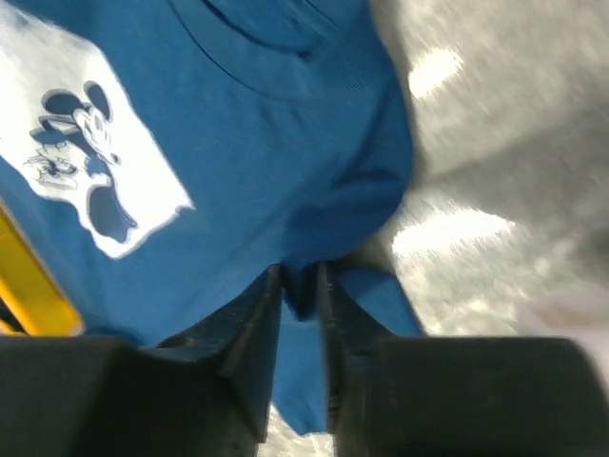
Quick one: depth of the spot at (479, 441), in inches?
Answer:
1.1 in
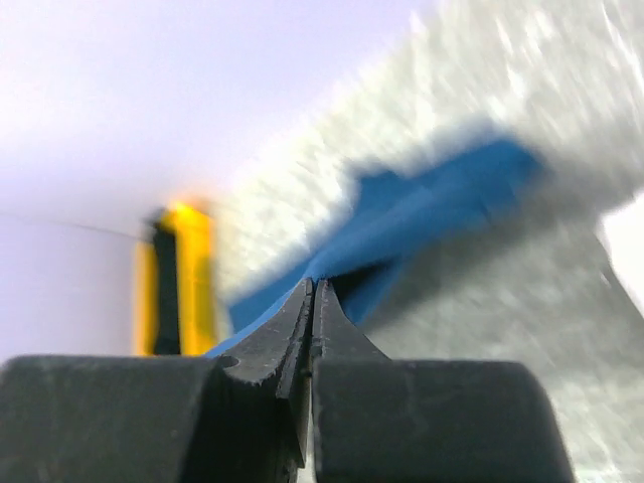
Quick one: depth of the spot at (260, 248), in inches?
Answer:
28.4 in
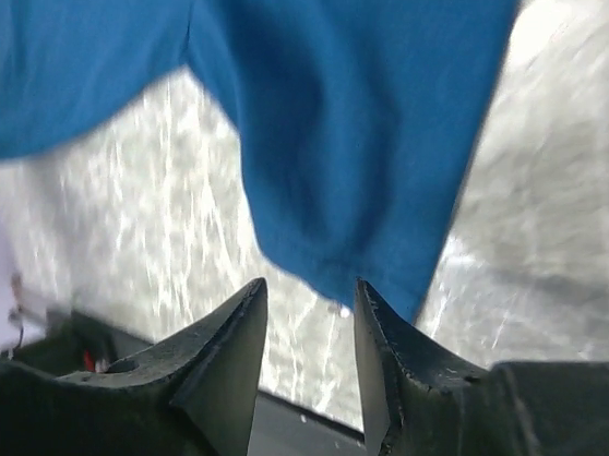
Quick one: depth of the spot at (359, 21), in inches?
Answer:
6.5 in
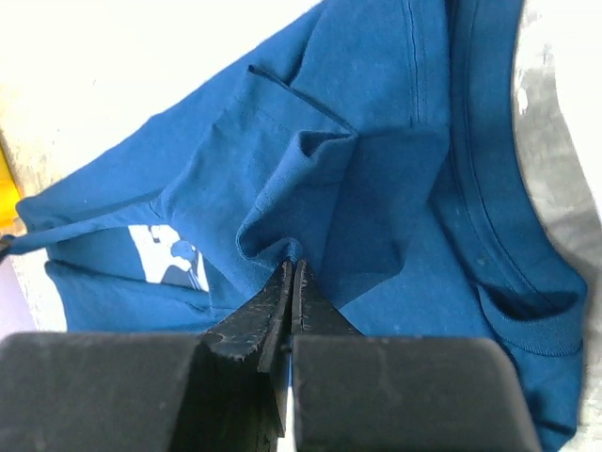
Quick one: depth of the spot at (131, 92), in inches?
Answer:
12.6 in
